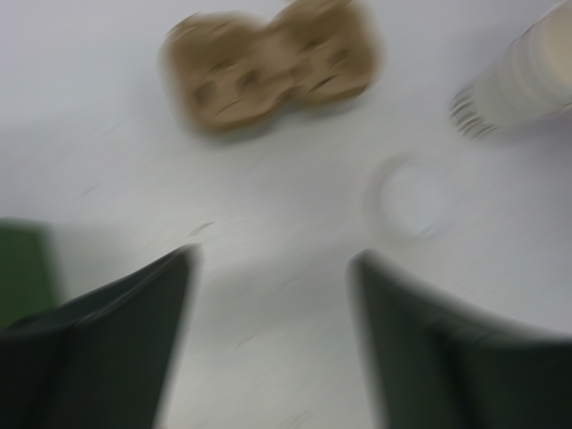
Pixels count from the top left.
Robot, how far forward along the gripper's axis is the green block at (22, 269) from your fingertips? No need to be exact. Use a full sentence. Depth-wise, along the approach, the green block at (22, 269) lies in front of the fingers by 7 centimetres.
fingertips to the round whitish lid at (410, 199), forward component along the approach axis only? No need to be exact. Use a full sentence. Counting only the direction the gripper points, the round whitish lid at (410, 199) is ahead of the jaw tips by 19 centimetres.
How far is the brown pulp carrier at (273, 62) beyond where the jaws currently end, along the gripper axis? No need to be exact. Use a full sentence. The along-axis distance from the fingertips to the brown pulp carrier at (273, 62) works out to 26 centimetres.
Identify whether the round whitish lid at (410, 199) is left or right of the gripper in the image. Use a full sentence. Relative to my fingers, the round whitish lid at (410, 199) is on my right.
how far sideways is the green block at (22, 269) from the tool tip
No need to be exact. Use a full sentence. Measured left/right from the fingertips, the green block at (22, 269) sits 22 centimetres left.
